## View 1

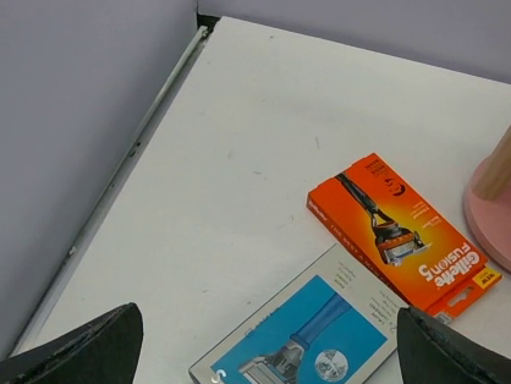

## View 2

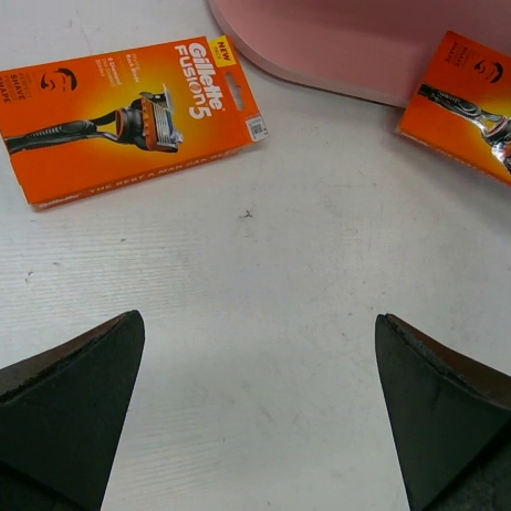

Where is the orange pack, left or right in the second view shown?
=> left
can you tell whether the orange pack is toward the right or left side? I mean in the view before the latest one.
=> right
